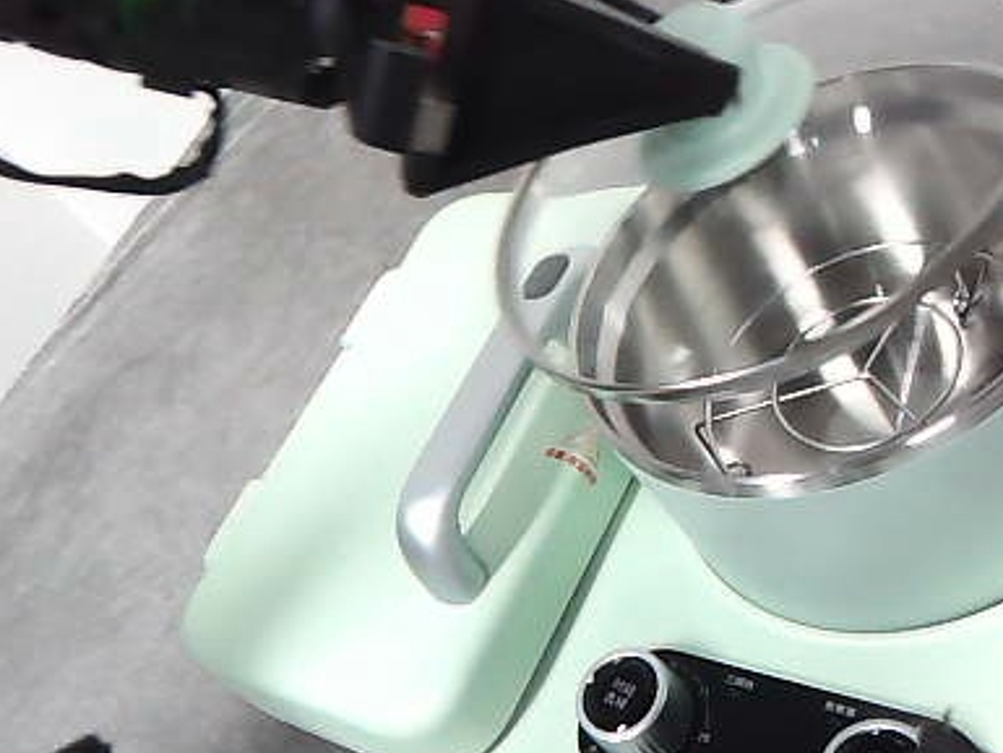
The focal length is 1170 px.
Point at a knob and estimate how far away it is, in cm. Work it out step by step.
Pixel: (634, 699)
Edges: (593, 667), (678, 751)
Span in pixels = √((678 - 593)² + (751 - 667)²) = 120 px
Real span ≈ 3.8 cm
Distance = focal length × real span / span in pixels = 1170 × 3.8 / 120 = 37.0 cm
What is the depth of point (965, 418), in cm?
28.8
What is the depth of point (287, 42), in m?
0.28
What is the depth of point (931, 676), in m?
0.34
